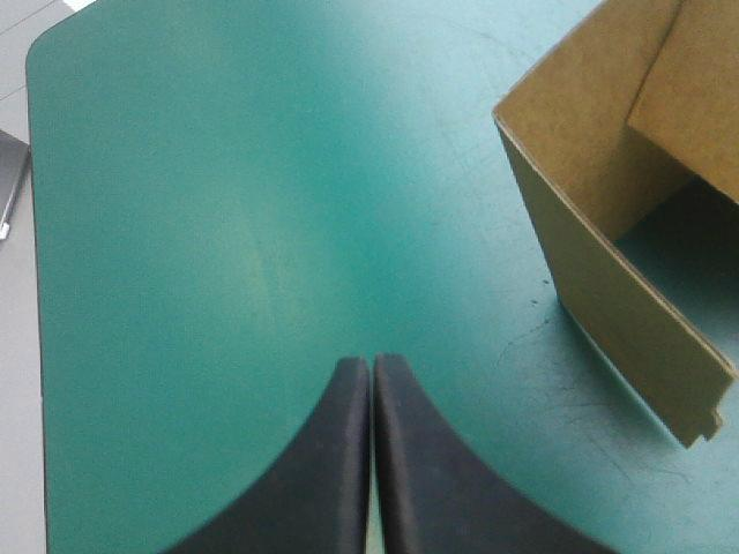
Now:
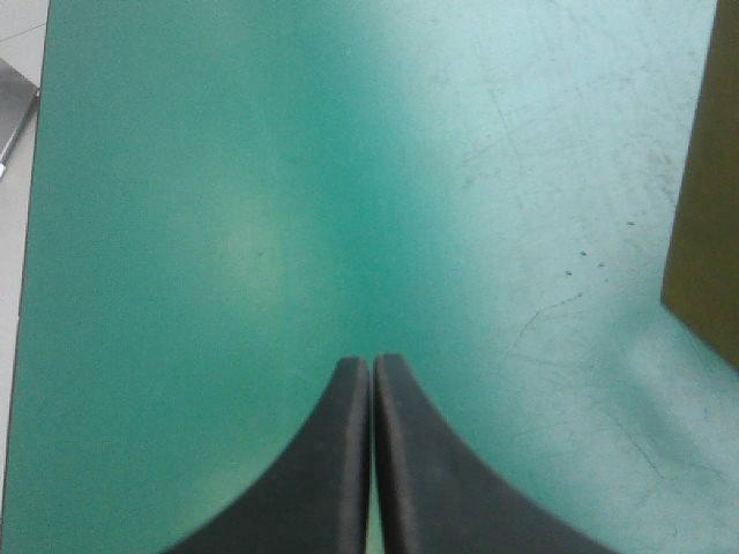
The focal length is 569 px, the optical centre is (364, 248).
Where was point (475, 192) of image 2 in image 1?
[441, 233]
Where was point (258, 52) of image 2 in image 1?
[227, 117]
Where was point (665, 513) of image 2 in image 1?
[640, 516]
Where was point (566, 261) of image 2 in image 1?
[531, 290]
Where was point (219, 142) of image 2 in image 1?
[204, 209]
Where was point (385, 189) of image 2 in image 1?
[360, 239]
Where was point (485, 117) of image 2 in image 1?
[443, 159]
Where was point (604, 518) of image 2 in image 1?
[587, 527]
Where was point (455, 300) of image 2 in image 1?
[435, 338]
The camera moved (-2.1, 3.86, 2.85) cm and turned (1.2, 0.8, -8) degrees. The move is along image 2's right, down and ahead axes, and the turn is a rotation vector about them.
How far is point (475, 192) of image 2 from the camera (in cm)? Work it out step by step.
Same point in image 1: (441, 233)
Lens distortion: small
Corrected for the turn = (441, 233) rotated by (-1.2, -0.8, 8) degrees = (433, 255)
Shift in y = 255 - 192 = 63 px
Pixels from centre = 255 - 248 = 7 px
Depth = (focal length * move down - pixels from centre * move ahead) / shift = (569 * 3.86 - 7 * 2.85) / 63 = (2196.34 - 19.95) / 63 = 2176.39 / 63 = 34.5 cm
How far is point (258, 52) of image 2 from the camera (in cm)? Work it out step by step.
Same point in image 1: (227, 117)
Lens distortion: small
Corrected for the turn = (227, 117) rotated by (-1.2, -0.8, 8) degrees = (238, 111)
Shift in y = 111 - 52 = 59 px
Pixels from centre = 111 - 248 = -137 px
Depth = (focal length * move down - pixels from centre * move ahead) / shift = (569 * 3.86 - (-137) * 2.85) / 59 = (2196.34 - (-390.45)) / 59 = 2586.79 / 59 = 43.8 cm
